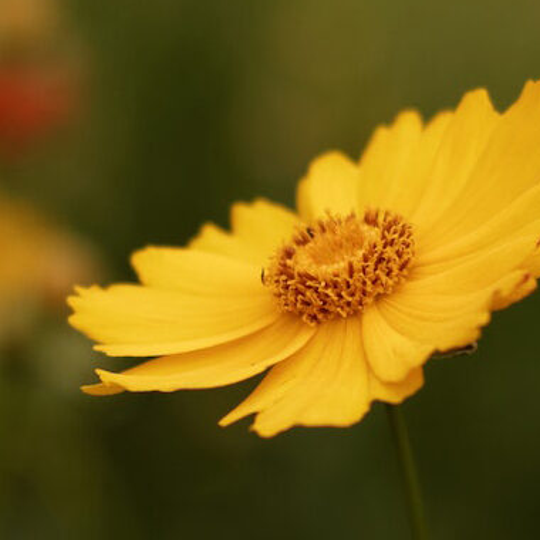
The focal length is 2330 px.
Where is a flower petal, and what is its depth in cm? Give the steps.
Position in the image: (209, 363)
Edges: (90, 392), (311, 336)
Span in pixels = sqrt((311 - 90)^2 + (392 - 336)^2) = 228 px
Real span ≈ 2.1 cm
Depth = focal length * real span / span in pixels = 2330 * 2.1 / 228 = 21.5 cm
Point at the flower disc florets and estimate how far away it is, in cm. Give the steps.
Position in the image: (340, 265)
Edges: (272, 293), (412, 233)
Span in pixels = sqrt((412 - 272)^2 + (293 - 233)^2) = 152 px
Real span ≈ 1.4 cm
Depth = focal length * real span / span in pixels = 2330 * 1.4 / 152 = 21.5 cm
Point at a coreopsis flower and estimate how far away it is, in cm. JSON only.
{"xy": [355, 269], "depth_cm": 21.7}
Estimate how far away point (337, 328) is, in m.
0.215
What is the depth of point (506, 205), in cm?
20.7
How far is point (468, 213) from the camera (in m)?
0.212
